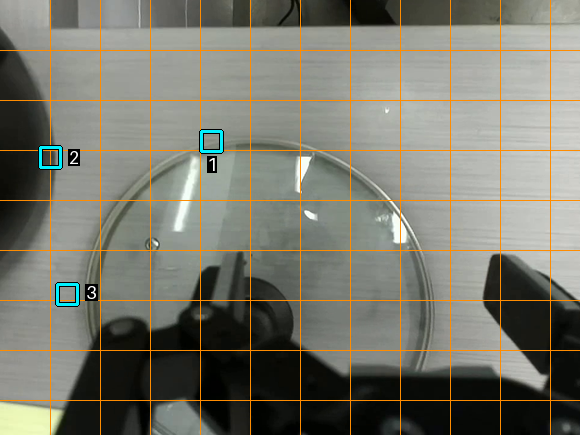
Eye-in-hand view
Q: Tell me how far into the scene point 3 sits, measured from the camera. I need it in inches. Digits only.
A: 13.7
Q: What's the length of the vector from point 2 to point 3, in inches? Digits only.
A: 4.3
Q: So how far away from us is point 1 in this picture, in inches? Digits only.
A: 12.7
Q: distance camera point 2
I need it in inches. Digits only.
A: 13.2
